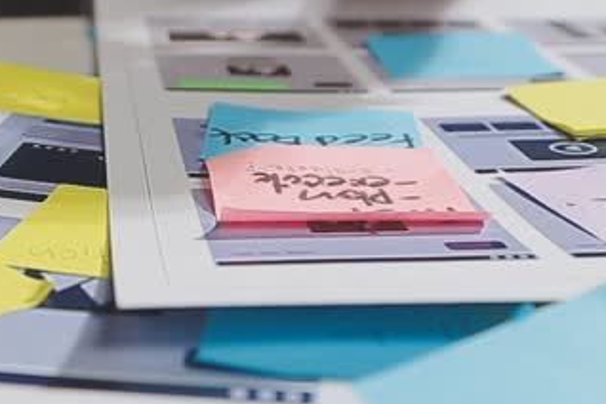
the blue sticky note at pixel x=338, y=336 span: 8.7 cm
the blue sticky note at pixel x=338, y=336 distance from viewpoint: 41.1 cm
